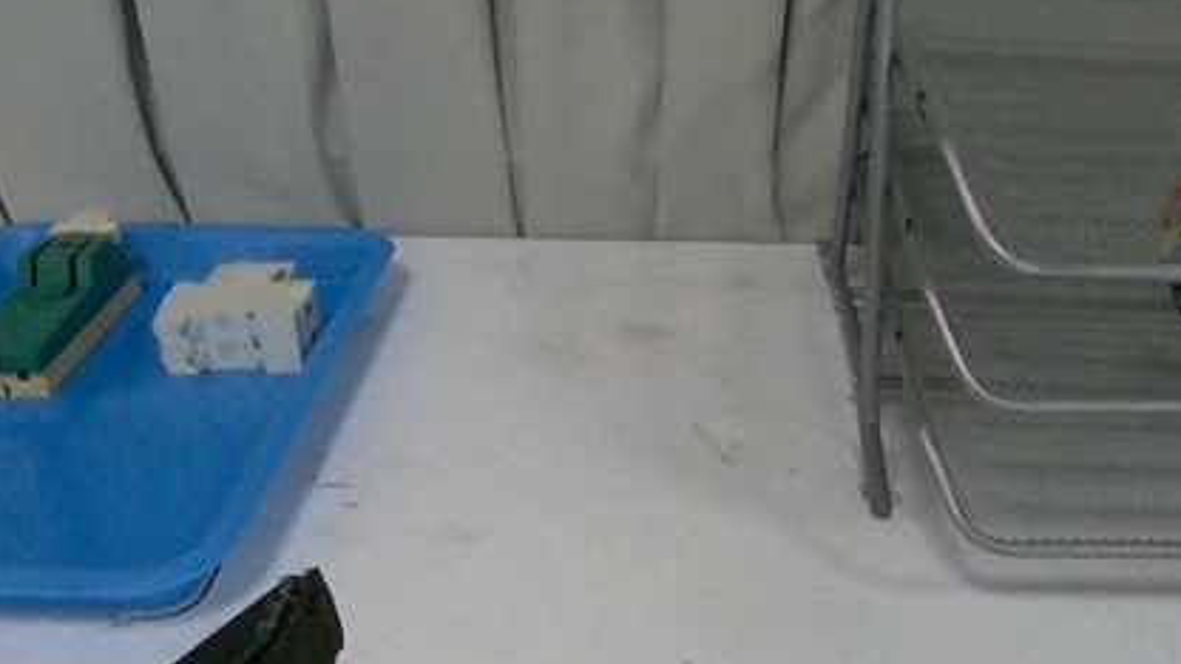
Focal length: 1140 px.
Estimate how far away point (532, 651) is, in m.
0.44
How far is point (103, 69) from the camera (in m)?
0.68
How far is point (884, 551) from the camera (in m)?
0.49
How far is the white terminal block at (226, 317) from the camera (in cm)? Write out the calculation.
Real size ≈ 8.4 cm
Edges: (154, 317), (316, 317)
Size in the image = 316 − 154 = 162 px
Depth = focal length × real size / size in the image = 1140 × 8.4 / 162 = 59.1 cm
